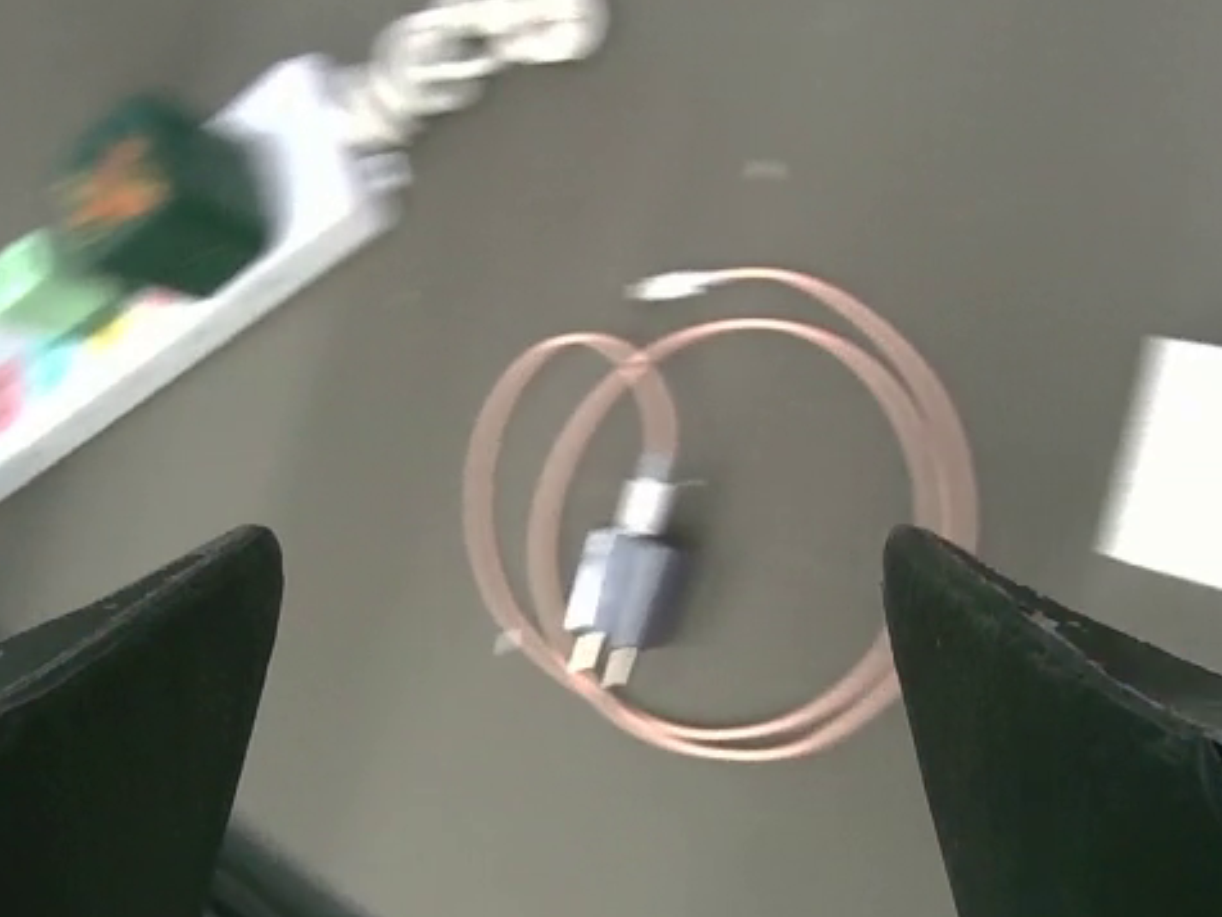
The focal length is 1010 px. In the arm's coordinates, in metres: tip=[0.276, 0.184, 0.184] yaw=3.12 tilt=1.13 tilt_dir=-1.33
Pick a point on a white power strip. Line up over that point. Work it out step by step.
White power strip: pixel (3, 401)
Going straight down, the gripper lands at: (867, 575)
Error right in the image: about -0.401 m
Error up in the image: about 0.082 m
Image right, in the arm's axes = (cos(yaw), sin(yaw)) = (cos(3.12), sin(3.12)) = (-1.000, 0.022)
Image up, in the arm's axes = (-sin(yaw), cos(yaw)) = (-0.022, -1.000)
Move = error right * image right + error up * image up = -0.401 * (-1.000, 0.022) + 0.082 * (-0.022, -1.000) = (0.399, -0.091) m
Goal = tip + move = (0.276, 0.184) + (0.399, -0.091) = (0.675, 0.093) m
Length of the move = sqrt(0.399^2 + (-0.091)^2) = 0.409 m
Lined up before the move (within 0.02 m)? 0.409 >= 0.02, so no
